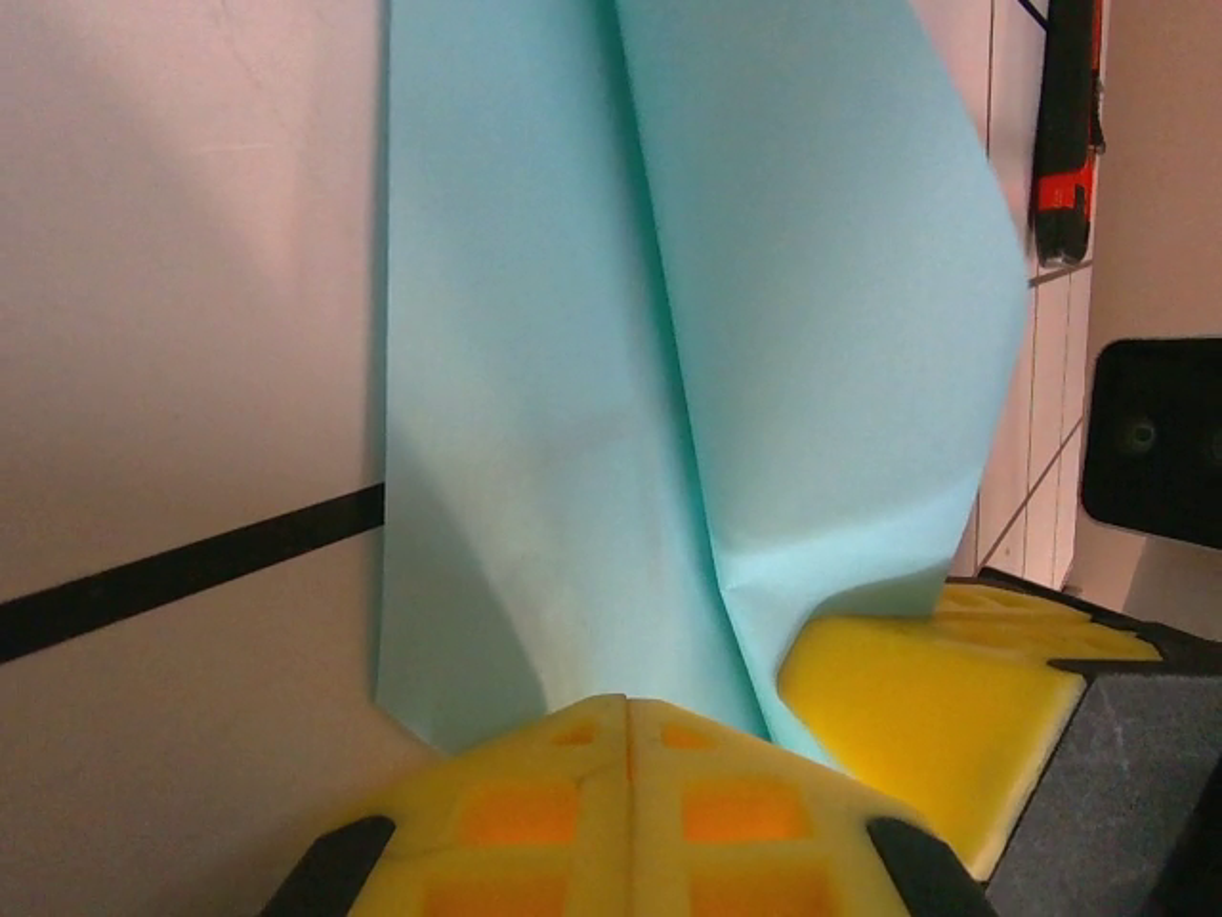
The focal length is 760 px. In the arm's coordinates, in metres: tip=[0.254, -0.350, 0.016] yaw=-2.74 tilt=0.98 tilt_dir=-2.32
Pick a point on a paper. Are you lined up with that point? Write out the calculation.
Paper: at (711, 300)
Going straight down, the gripper lands at: (572, 721)
Gap right in the image: about 0.017 m
Gap up in the image: about 0.055 m
Image right, in the arm's axes = (cos(yaw), sin(yaw)) = (cos(-2.74), sin(-2.74)) = (-0.920, -0.391)
Image up, in the arm's axes = (-sin(yaw), cos(yaw)) = (0.391, -0.920)
Move = gap right * image right + gap up * image up = 0.017 * (-0.920, -0.391) + 0.055 * (0.391, -0.920) = (0.006, -0.057) m
Target = tip + move = (0.254, -0.350) + (0.006, -0.057) = (0.260, -0.407) m
Distance to move = sqrt(0.006^2 + (-0.057)^2) = 0.057 m
Lined up (within 0.02 m)? 0.057 >= 0.02, so no
